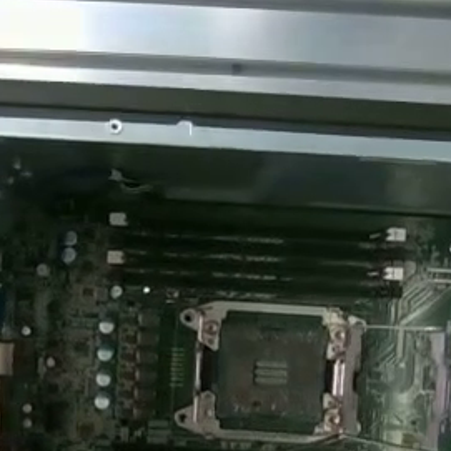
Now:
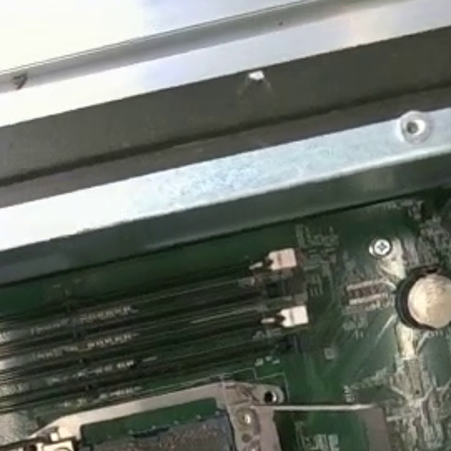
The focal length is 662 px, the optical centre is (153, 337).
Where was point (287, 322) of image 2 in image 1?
[387, 276]
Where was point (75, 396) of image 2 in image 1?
[229, 289]
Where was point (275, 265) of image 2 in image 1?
[390, 237]
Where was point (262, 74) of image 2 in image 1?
out of view
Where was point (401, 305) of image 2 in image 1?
out of view
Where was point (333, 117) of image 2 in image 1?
out of view
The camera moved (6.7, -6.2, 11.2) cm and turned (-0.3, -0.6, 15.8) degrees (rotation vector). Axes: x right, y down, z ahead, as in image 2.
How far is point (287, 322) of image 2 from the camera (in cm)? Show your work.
Same point in image 1: (387, 276)
Lens distortion: small
Corrected for the turn = (387, 276) rotated by (0.3, 0.6, -15.8) degrees = (369, 210)
Shift in y = 210 - 322 = -112 px
Pixels from centre = 210 - 337 = -127 px
Depth = (focal length * move down - pixels from centre * move ahead) / shift = (662 * (-6.2) - (-127) * 11.2) / (-112) = (-4104.4 - (-1422.4)) / (-112) = -2682 / (-112) = 23.9 cm
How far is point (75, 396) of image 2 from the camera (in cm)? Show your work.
Same point in image 1: (229, 289)
Lens distortion: small
Corrected for the turn = (229, 289) rotated by (0.3, 0.6, -15.8) degrees = (220, 266)
Shift in x = 220 - 75 = 145 px
Pixels from centre = 220 - 153 = 67 px
Depth = (focal length * move right - pixels from centre * move ahead) / shift = (662 * 6.7 - 67 * 11.2) / 145 = (4435.4 - 750.4) / 145 = 3685 / 145 = 25.4 cm
